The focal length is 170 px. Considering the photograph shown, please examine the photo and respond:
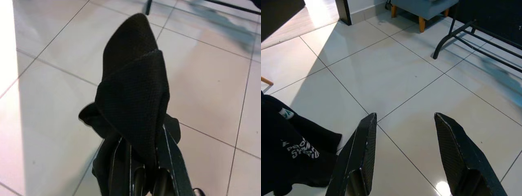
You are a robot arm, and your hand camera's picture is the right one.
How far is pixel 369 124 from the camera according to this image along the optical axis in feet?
0.300

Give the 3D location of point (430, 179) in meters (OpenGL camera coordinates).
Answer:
(0.159, -0.347, -0.670)

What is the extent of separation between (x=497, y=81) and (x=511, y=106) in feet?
0.585

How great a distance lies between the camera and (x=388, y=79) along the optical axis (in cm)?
97.8

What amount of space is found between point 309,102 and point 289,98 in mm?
116

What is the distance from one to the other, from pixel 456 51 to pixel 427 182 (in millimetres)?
878

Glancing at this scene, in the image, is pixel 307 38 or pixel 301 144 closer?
pixel 301 144

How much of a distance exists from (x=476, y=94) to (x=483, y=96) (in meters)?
0.036

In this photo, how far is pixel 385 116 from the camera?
83.3 cm

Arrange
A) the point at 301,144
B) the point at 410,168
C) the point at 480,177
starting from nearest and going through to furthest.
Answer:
the point at 480,177
the point at 301,144
the point at 410,168

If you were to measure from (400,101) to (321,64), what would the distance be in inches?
22.69

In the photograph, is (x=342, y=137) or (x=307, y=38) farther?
(x=307, y=38)

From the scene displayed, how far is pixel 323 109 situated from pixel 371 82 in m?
0.304

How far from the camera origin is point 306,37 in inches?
47.92

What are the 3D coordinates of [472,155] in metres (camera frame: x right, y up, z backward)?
(0.035, -0.026, -0.070)

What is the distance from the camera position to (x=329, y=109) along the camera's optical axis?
861 mm

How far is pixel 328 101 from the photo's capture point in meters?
0.888

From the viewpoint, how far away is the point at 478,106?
2.834ft

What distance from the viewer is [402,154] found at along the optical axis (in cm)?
73.0

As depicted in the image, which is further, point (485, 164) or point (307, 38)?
point (307, 38)

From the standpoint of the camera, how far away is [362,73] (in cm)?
100.5

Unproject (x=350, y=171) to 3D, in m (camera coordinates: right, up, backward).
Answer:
(-0.017, -0.031, -0.066)

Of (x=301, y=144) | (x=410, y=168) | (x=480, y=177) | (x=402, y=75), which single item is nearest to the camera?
(x=480, y=177)
